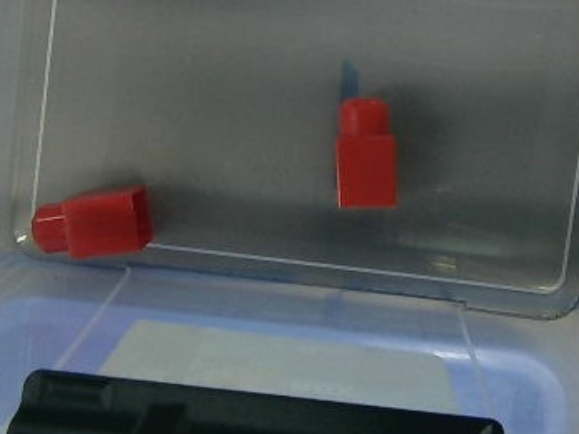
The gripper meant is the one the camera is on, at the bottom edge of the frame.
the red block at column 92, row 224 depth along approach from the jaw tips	8.8 inches.
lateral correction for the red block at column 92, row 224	Left.
